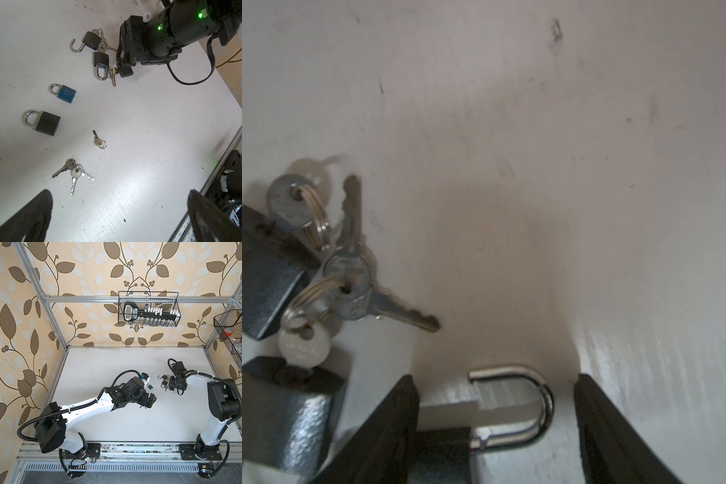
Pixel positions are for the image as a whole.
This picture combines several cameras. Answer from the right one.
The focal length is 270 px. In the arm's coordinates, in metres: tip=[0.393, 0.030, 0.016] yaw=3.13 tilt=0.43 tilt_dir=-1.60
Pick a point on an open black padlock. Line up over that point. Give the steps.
Open black padlock: pixel (242, 273)
Going straight down, the gripper lands at: (493, 385)
Offset right in the image: about -0.076 m
Offset up in the image: about 0.040 m
Image right, in the arm's axes = (cos(yaw), sin(yaw)) = (cos(3.13), sin(3.13)) = (-1.000, 0.012)
Image up, in the arm's axes = (-sin(yaw), cos(yaw)) = (-0.012, -1.000)
Move = offset right * image right + offset up * image up = -0.076 * (-1.000, 0.012) + 0.040 * (-0.012, -1.000) = (0.076, -0.041) m
Goal = tip + move = (0.393, 0.030) + (0.076, -0.041) = (0.469, -0.011) m
Length of the move = sqrt(0.076^2 + (-0.041)^2) = 0.086 m
Lined up already (within 0.02 m)? 0.086 >= 0.02, so no
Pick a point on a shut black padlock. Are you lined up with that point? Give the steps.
Shut black padlock: pixel (279, 415)
Going straight down, the gripper lands at: (493, 385)
Offset right in the image: about -0.069 m
Offset up in the image: about -0.003 m
Image right, in the arm's axes = (cos(yaw), sin(yaw)) = (cos(3.13), sin(3.13)) = (-1.000, 0.012)
Image up, in the arm's axes = (-sin(yaw), cos(yaw)) = (-0.012, -1.000)
Move = offset right * image right + offset up * image up = -0.069 * (-1.000, 0.012) + (-0.003) * (-0.012, -1.000) = (0.069, 0.002) m
Goal = tip + move = (0.393, 0.030) + (0.069, 0.002) = (0.462, 0.032) m
Length of the move = sqrt(0.069^2 + 0.002^2) = 0.069 m
Lined up (within 0.02 m)? 0.069 >= 0.02, so no
